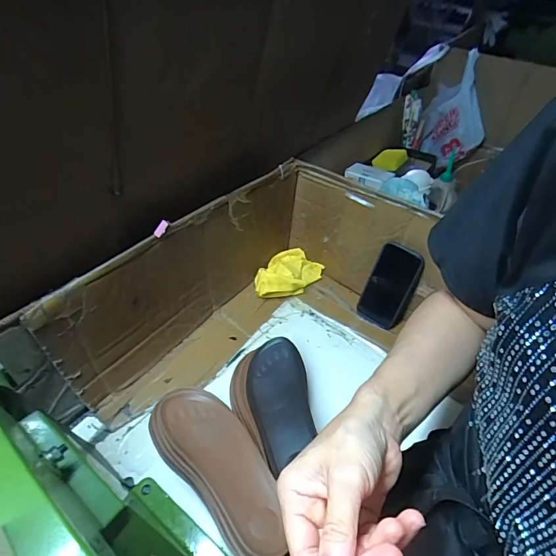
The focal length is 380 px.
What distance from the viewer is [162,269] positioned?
62.4cm

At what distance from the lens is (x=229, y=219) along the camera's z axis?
686 millimetres

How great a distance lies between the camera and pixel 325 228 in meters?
0.783

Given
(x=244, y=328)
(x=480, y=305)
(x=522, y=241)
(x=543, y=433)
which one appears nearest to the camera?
(x=543, y=433)

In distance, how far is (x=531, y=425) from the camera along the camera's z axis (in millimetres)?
221

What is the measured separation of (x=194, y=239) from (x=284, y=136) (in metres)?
0.322

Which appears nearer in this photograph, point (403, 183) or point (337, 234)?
point (403, 183)

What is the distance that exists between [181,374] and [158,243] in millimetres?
247

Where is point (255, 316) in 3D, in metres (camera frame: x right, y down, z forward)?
(-0.045, 0.078, 0.775)

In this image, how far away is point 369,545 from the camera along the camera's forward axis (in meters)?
0.227

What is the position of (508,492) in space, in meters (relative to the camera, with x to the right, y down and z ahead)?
(0.148, 0.138, 0.244)

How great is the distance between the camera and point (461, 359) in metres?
0.368

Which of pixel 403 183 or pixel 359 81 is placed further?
pixel 359 81

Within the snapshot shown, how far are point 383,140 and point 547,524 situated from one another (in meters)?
1.017

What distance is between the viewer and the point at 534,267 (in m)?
0.247

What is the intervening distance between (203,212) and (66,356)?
296 millimetres

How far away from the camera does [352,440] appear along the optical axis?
0.251 meters

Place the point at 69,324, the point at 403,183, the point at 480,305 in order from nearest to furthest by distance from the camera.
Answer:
the point at 480,305 < the point at 69,324 < the point at 403,183

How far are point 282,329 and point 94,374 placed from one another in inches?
13.44

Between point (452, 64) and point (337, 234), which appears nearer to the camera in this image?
point (337, 234)

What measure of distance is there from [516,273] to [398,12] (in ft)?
2.504

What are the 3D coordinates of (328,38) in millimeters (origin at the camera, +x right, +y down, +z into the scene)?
(75, -360, 571)

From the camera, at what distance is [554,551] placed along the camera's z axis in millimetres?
220
